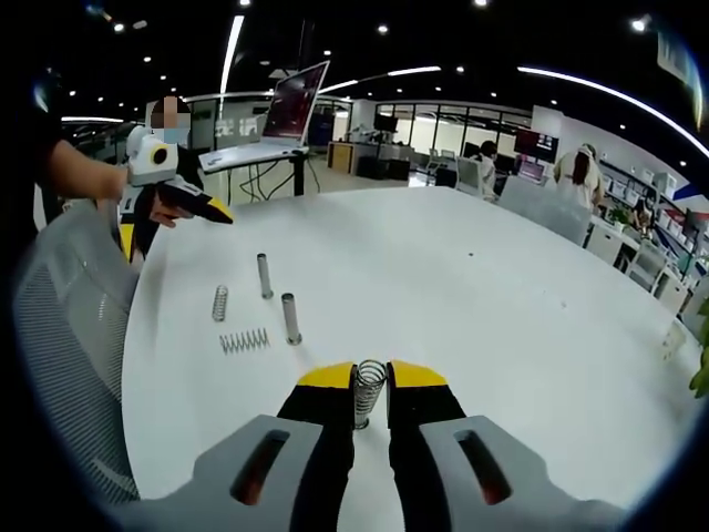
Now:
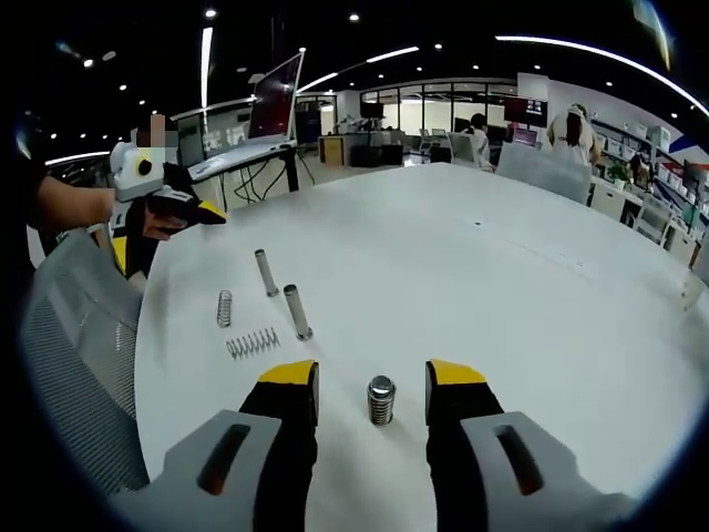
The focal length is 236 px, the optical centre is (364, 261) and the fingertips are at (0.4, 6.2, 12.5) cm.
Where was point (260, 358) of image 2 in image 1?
[251, 355]
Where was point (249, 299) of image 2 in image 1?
[245, 298]
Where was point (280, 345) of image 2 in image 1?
[270, 346]
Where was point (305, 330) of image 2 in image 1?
[295, 336]
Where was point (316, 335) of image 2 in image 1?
[304, 341]
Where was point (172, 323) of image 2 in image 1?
[164, 308]
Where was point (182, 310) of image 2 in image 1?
[176, 298]
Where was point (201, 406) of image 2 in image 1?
[189, 395]
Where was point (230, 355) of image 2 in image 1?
[222, 349]
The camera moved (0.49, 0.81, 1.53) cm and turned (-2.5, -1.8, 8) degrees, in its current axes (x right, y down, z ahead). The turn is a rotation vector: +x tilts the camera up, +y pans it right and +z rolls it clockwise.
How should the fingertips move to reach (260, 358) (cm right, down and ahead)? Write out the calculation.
In image 1: (251, 355)
Lens distortion: too large to triangulate
Depth ≈ 18.8 cm
Right of the camera ≈ -9.5 cm
Down from the camera ≈ 8.9 cm
Offset = (right, down, depth) − fingertips = (-9.5, 8.9, 18.8) − (0.4, 6.2, 12.5) = (-9.9, 2.7, 6.3) cm
Between the fingers? no
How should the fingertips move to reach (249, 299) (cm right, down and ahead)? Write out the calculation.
In image 1: (245, 298)
Lens distortion: small
Without the rotation = (245, 298) rotated by (2.5, 1.8, -8) degrees = (260, 302)
Disparity in x = 260 − 249 = 11 px
Pixels from centre = 260 − 364 = -104 px
Depth = (focal length × move right − pixels from centre × move ahead) ÷ disparity = (236 × 0.49 − (-104) × 1.53) ÷ 11 = (115.64 − (-159.12)) ÷ 11 = 274.76 ÷ 11 = 25.0 cm
Right of the camera ≈ -13.4 cm
Down from the camera ≈ 4.5 cm
Offset = (right, down, depth) − fingertips = (-13.4, 4.5, 25.0) − (0.4, 6.2, 12.5) = (-13.8, -1.7, 12.5) cm
Between the fingers? no
